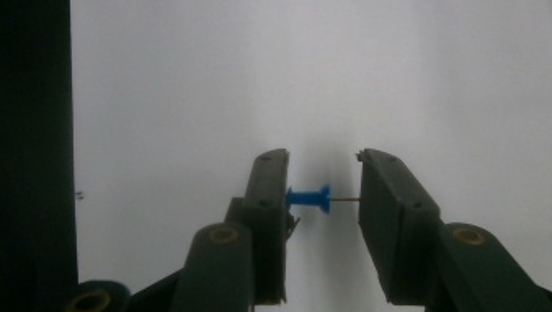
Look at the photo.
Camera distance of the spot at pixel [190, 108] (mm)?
128 mm.
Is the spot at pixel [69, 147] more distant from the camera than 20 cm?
No.
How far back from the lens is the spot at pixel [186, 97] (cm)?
12.9 cm.
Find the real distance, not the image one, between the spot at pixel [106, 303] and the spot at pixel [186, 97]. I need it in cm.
8.3 cm.
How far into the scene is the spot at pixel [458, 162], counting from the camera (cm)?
12.1 cm.
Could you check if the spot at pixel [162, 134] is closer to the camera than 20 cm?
Yes.
